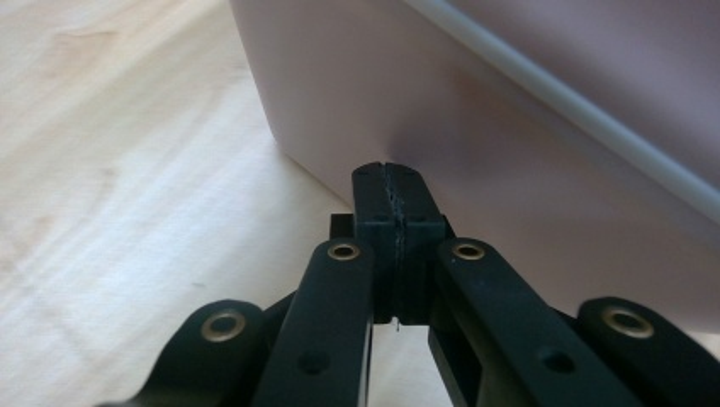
[request] The spot at (427, 356) and the lid at (544, 90): which one is nearer to the camera?
[reply] The lid at (544, 90)
[request] The spot at (583, 241) and the spot at (225, 209): which one is nearer to the camera?
[reply] The spot at (583, 241)
[request] The spot at (87, 75) and the spot at (466, 178): which one is nearer to the camera?
[reply] The spot at (466, 178)
